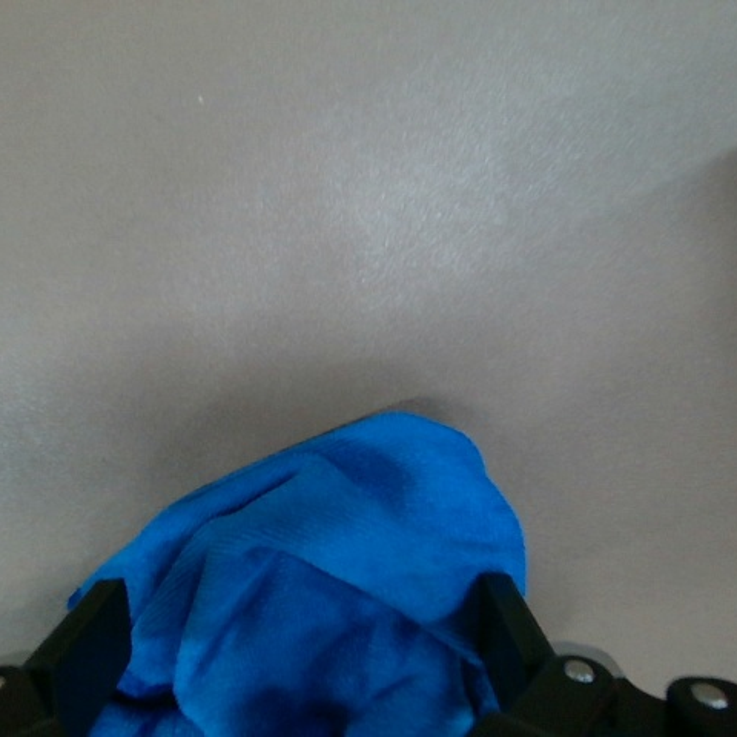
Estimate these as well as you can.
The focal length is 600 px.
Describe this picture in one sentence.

A crumpled blue cloth lies on a plain grey surface between the black fingers of a gripper.

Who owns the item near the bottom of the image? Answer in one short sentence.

I can't tell who owns it from the photo.

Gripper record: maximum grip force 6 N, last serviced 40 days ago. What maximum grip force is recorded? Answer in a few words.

6 N

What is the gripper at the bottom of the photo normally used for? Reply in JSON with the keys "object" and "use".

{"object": "gripper", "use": "grasping and holding things"}

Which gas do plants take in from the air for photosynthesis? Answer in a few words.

Carbon dioxide

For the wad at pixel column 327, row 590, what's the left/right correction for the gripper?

right: 6 millimetres

